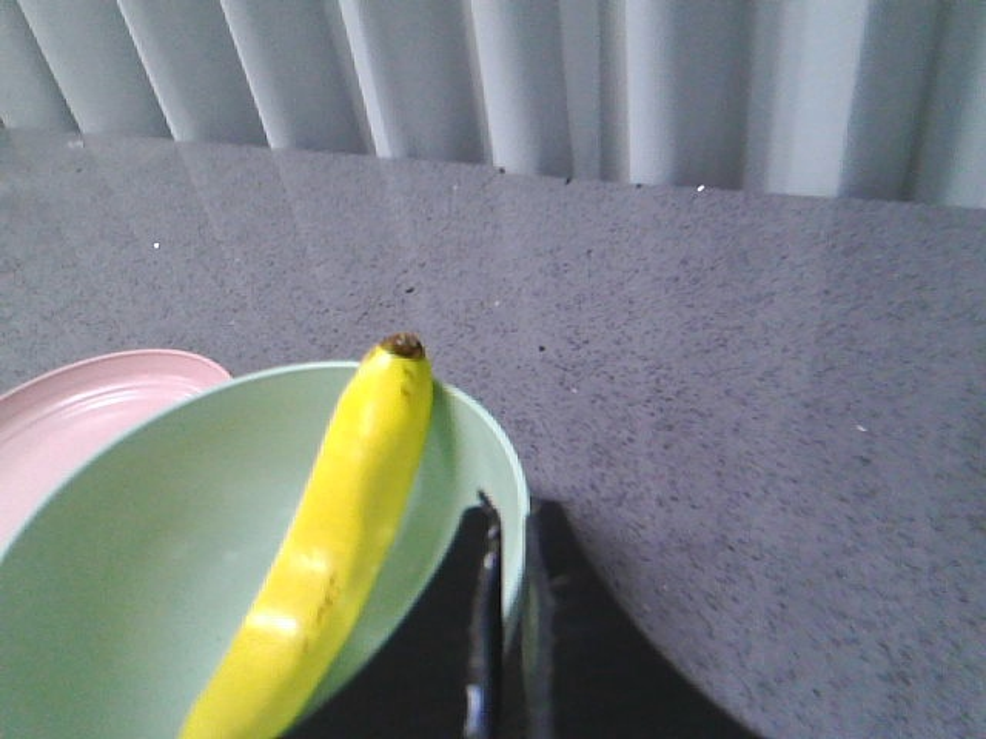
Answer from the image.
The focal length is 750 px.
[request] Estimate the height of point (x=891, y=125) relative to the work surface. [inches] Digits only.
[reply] 2.1
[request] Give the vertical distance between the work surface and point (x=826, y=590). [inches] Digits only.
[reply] 0.0
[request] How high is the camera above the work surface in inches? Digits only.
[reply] 11.7
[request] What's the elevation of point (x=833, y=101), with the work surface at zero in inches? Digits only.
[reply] 2.9
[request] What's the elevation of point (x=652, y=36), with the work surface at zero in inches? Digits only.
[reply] 4.7
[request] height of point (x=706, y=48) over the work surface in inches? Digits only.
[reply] 4.2
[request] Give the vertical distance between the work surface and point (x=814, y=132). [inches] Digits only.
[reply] 1.9
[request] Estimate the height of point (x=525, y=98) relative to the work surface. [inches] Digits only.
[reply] 2.6
